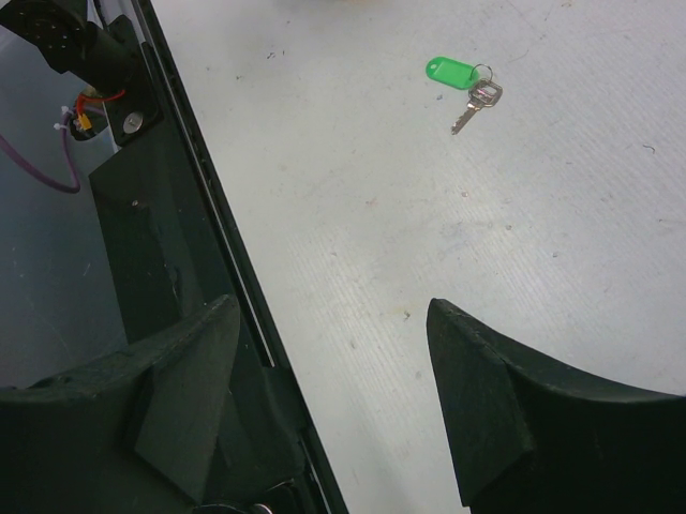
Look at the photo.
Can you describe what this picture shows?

Two dark gripper fingers reach over a worn, pale surface where a silver key with a green plastic tag is lying, with a dark frame and some wiring along the left side.

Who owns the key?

The photo doesn't show who owns it.

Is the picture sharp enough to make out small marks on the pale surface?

Yes, small specks and scuffs on it are visible.

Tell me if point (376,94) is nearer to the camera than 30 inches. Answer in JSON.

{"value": true}

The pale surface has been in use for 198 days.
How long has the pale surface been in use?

198 days

